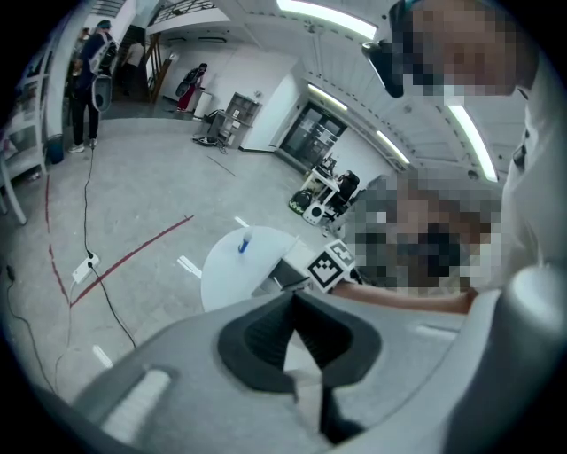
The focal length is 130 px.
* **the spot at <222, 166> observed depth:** 207.8 centimeters
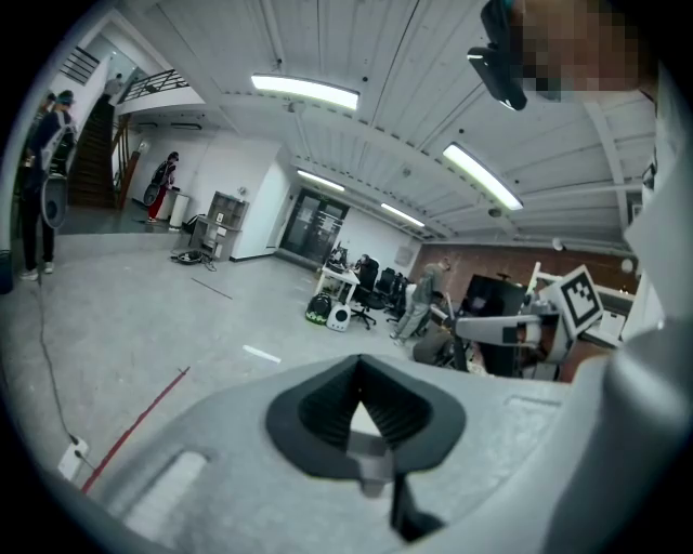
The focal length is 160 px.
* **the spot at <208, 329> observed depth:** 120.6 centimeters
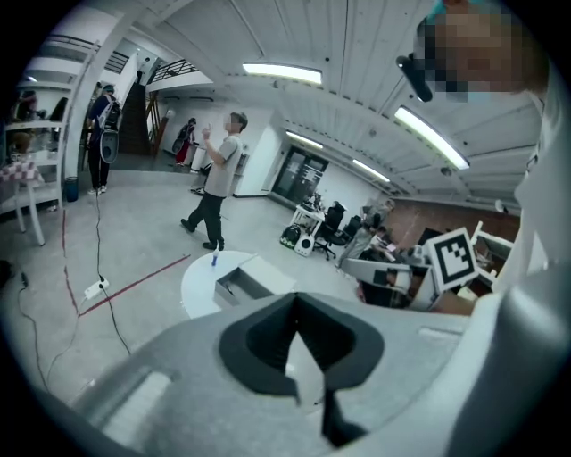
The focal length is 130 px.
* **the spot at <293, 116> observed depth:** 325.8 centimeters
